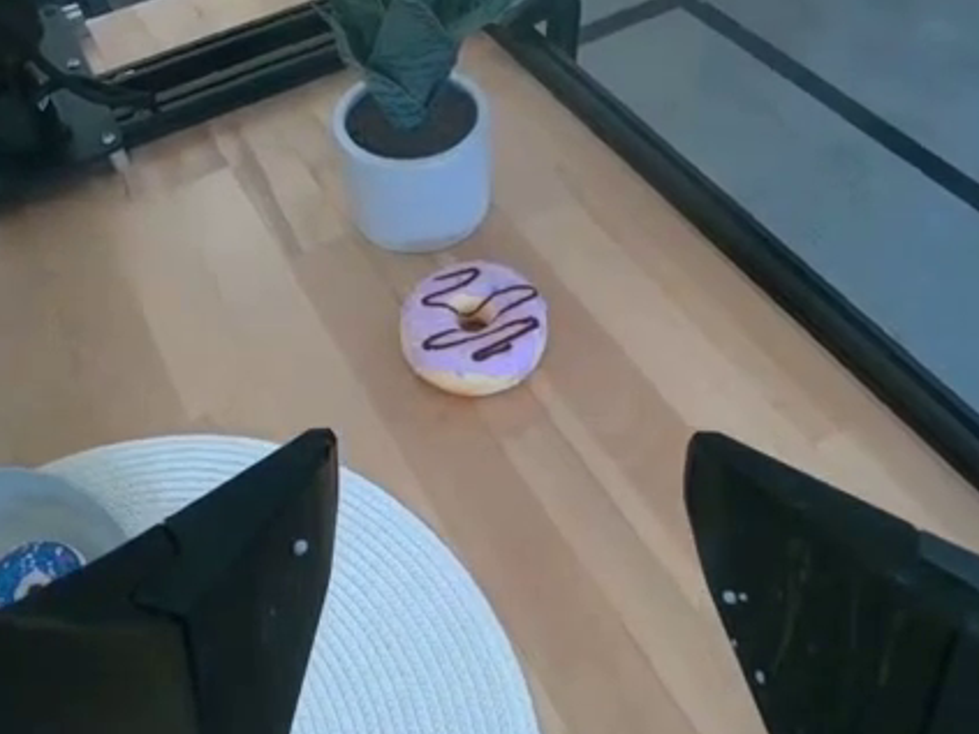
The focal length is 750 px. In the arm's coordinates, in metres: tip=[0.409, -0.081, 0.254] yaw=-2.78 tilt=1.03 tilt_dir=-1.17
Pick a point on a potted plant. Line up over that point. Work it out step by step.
Potted plant: at (403, 84)
Going straight down, the gripper lands: below the image
Offset right in the image ≈ -0.042 m
Offset up in the image ≈ 0.323 m
Image right, in the arm's axes = (cos(yaw), sin(yaw)) = (cos(-2.78), sin(-2.78)) = (-0.935, -0.354)
Image up, in the arm's axes = (-sin(yaw), cos(yaw)) = (0.354, -0.935)
Move = offset right × image right + offset up × image up = -0.042 × (-0.935, -0.354) + 0.323 × (0.354, -0.935) = (0.154, -0.287) m
Target = tip + move = (0.409, -0.081) + (0.154, -0.287) = (0.563, -0.368) m
Distance to move = √(0.154² + (-0.287)²) = 0.326 m
Lined up to begin with (within 0.02 m)? 0.326 ≥ 0.02, so no
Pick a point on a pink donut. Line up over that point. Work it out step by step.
Pink donut: at (475, 325)
Going straight down, the gripper lands: below the image
Offset right in the image ≈ -0.006 m
Offset up in the image ≈ 0.221 m
Image right, in the arm's axes = (cos(yaw), sin(yaw)) = (cos(-2.78), sin(-2.78)) = (-0.935, -0.354)
Image up, in the arm's axes = (-sin(yaw), cos(yaw)) = (0.354, -0.935)
Move = offset right × image right + offset up × image up = -0.006 × (-0.935, -0.354) + 0.221 × (0.354, -0.935) = (0.084, -0.205) m
Target = tip + move = (0.409, -0.081) + (0.084, -0.205) = (0.493, -0.286) m
Distance to move = √(0.084² + (-0.205)²) = 0.222 m
Lined up to begin with (within 0.02 m)? 0.222 ≥ 0.02, so no
